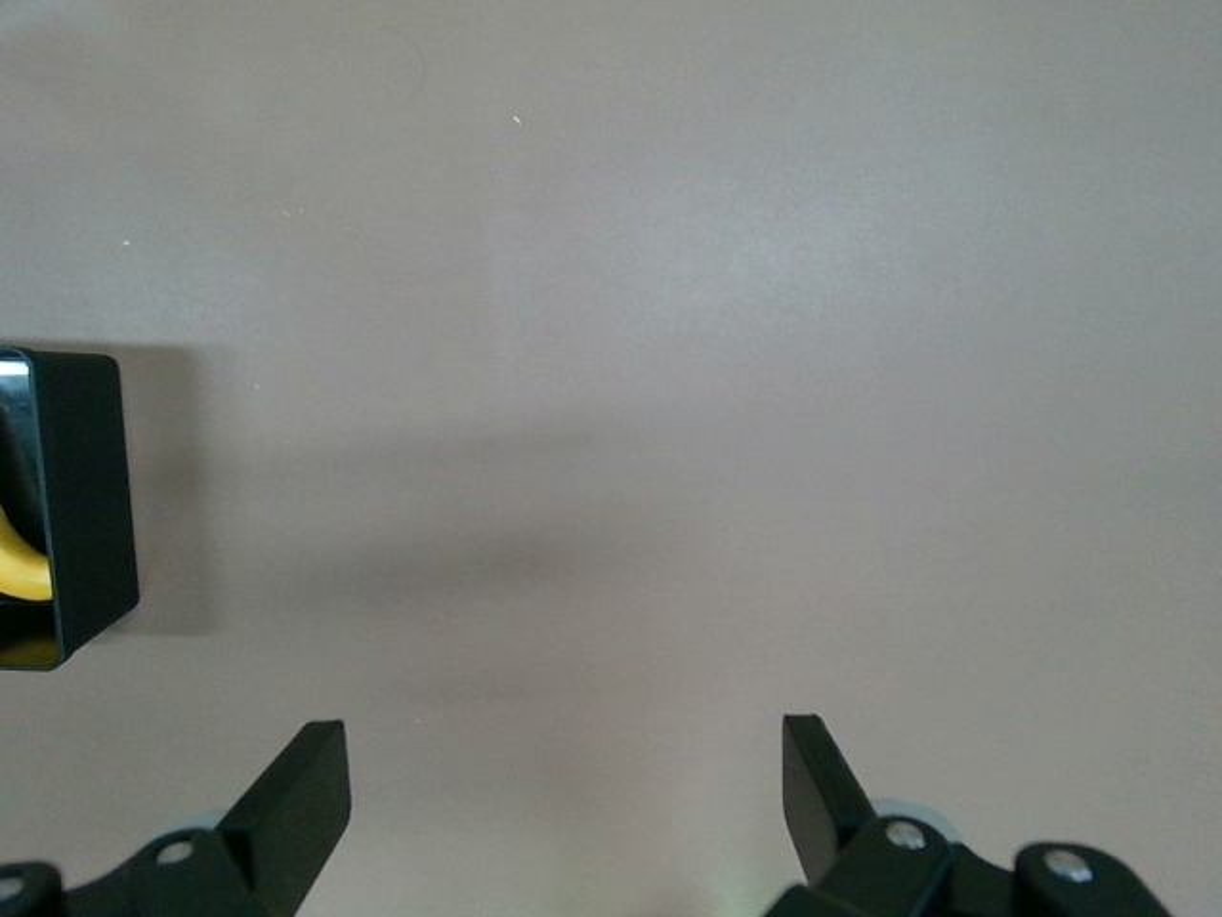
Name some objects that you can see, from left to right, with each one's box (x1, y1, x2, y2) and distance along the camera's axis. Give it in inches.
black plastic container: [0, 348, 137, 669], 21.5 in
yellow banana: [0, 508, 53, 602], 23.8 in

